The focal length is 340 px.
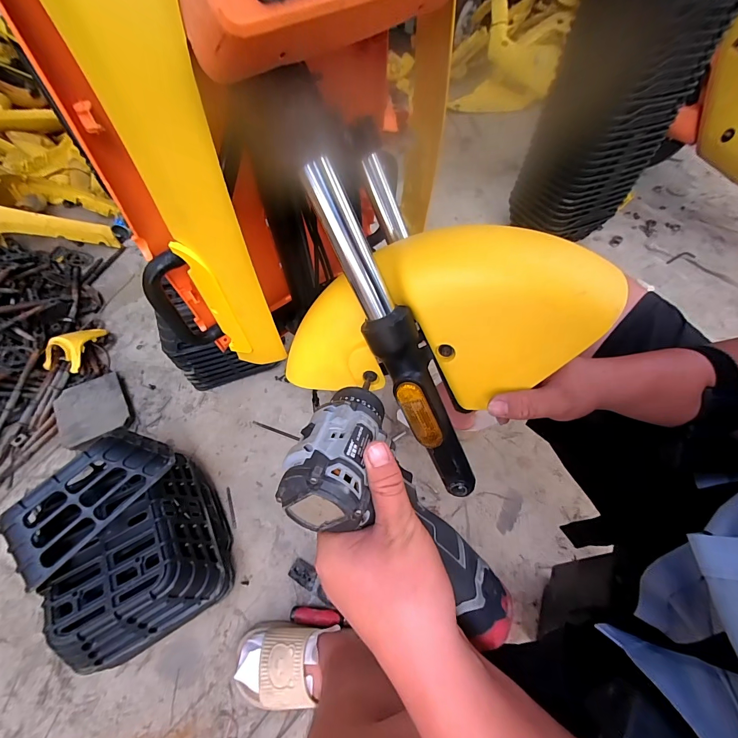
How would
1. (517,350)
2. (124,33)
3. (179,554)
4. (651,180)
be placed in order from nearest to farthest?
(124,33)
(517,350)
(179,554)
(651,180)

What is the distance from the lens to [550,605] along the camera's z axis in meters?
0.67

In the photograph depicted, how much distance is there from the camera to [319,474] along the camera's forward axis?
0.21 metres

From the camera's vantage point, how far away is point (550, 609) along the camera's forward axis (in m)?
0.66

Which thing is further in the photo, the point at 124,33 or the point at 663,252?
the point at 663,252

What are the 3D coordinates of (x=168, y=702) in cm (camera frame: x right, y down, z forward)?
(-36.5, 60.7, 62.6)

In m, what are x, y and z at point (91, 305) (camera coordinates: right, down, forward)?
(-0.965, -0.220, 1.199)

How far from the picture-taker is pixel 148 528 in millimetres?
608

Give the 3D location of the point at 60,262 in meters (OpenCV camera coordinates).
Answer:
(-1.178, -0.405, 1.316)

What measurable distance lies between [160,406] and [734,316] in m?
1.92

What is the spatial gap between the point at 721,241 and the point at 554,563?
1.78 meters

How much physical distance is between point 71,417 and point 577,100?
1.71 metres

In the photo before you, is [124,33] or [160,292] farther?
[160,292]

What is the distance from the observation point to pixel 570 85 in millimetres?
1012

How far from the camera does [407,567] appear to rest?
0.20 meters

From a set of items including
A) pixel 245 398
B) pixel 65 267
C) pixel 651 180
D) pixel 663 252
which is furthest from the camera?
pixel 651 180

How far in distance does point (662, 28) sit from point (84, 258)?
6.530 feet

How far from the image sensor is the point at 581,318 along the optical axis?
0.27 meters

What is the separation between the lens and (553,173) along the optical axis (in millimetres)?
1171

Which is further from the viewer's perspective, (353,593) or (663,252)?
(663,252)

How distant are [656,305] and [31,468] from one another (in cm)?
134.7

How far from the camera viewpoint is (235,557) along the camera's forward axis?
0.75 m

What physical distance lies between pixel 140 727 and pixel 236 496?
40.6cm
